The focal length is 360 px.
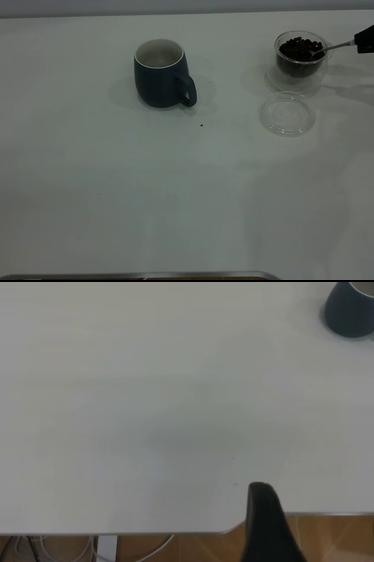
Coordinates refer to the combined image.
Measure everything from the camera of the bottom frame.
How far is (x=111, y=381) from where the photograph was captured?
1.752ft

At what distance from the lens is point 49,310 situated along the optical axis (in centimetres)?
58.6

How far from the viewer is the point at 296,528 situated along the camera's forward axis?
142.3 centimetres

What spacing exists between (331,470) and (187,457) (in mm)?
196

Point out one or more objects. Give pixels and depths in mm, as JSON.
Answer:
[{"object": "tabletop", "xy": [146, 410], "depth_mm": 516}, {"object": "grey cup", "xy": [349, 308], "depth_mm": 523}]

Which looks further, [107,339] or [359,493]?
[107,339]

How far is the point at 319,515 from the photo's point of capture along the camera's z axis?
1.516 ft

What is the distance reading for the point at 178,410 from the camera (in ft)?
1.700

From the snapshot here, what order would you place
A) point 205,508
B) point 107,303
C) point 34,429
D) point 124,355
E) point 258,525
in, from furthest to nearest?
1. point 107,303
2. point 124,355
3. point 34,429
4. point 205,508
5. point 258,525

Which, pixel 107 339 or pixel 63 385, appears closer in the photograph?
pixel 63 385

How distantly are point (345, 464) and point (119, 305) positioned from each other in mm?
427

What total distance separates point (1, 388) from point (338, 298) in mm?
510

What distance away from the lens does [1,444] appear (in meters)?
0.486

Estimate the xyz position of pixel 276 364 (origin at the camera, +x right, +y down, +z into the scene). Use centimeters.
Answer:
(13.3, -9.6, 55.8)

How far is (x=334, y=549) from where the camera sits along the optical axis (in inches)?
54.88

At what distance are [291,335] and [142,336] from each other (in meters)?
0.240

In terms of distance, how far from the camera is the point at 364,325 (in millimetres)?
542

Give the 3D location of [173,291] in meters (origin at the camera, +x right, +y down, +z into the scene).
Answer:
(-0.029, -0.231, 0.614)
